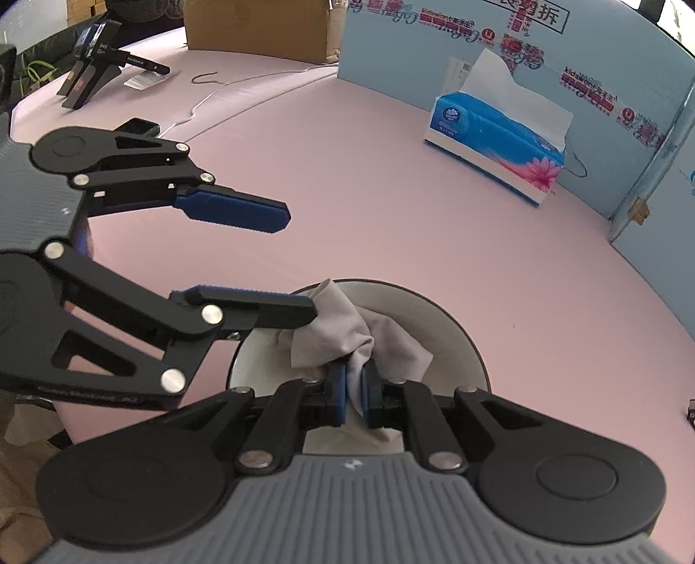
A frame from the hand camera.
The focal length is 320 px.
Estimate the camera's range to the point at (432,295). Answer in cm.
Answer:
~21.7 centimetres
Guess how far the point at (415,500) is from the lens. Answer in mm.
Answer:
~42 millimetres
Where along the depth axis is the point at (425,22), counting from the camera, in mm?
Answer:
~309 millimetres
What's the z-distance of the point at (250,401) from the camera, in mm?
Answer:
~89 millimetres
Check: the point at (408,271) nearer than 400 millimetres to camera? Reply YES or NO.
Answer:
YES
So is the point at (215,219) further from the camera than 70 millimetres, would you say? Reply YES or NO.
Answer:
YES
